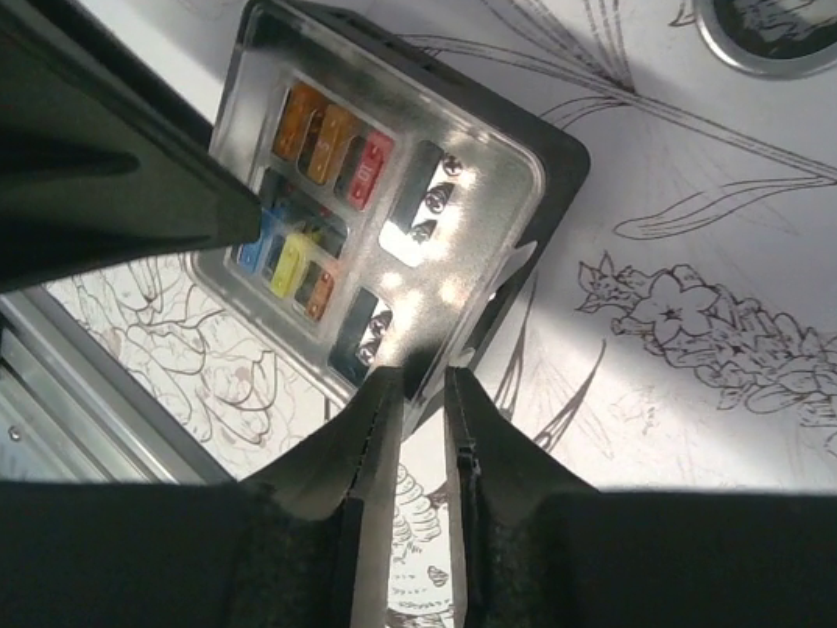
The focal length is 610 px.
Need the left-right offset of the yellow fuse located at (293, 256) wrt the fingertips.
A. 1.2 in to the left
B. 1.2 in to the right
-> A. 1.2 in to the left
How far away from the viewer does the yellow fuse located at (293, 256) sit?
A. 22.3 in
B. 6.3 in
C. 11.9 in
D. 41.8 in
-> B. 6.3 in
